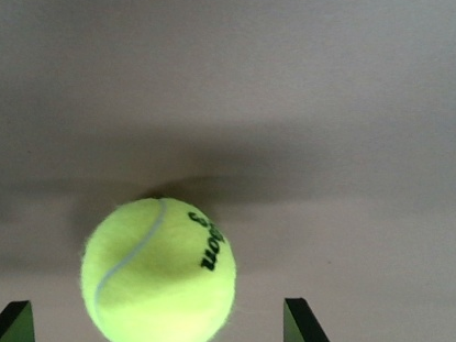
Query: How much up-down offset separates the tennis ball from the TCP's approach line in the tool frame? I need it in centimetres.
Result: On the wrist cam picture, the tennis ball is away from where the fingers aim, vertically, by 1.6cm up.
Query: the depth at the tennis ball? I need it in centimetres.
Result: The camera is separated from the tennis ball by 16.3cm.
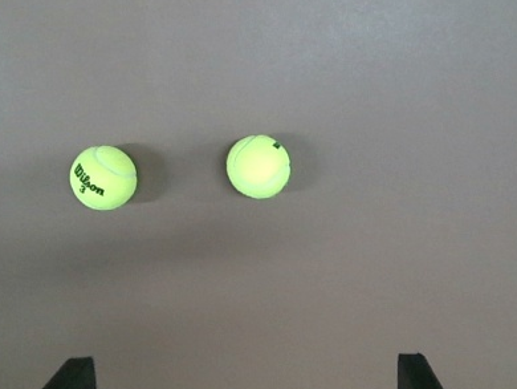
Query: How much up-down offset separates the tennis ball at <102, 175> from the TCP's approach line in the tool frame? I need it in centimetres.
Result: On the wrist cam picture, the tennis ball at <102, 175> is away from where the fingers aim, vertically, by 2.0cm up.
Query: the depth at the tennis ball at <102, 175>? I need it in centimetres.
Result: The camera is separated from the tennis ball at <102, 175> by 52.0cm.
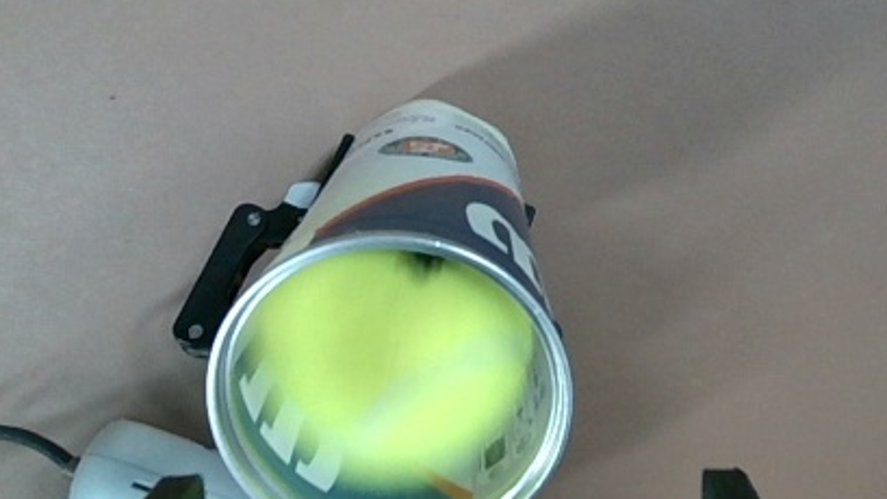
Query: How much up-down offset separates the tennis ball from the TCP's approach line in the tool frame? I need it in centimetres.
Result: On the wrist cam picture, the tennis ball is away from where the fingers aim, vertically, by 1.4cm up.
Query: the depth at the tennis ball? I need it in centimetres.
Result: The camera is separated from the tennis ball by 20.3cm.
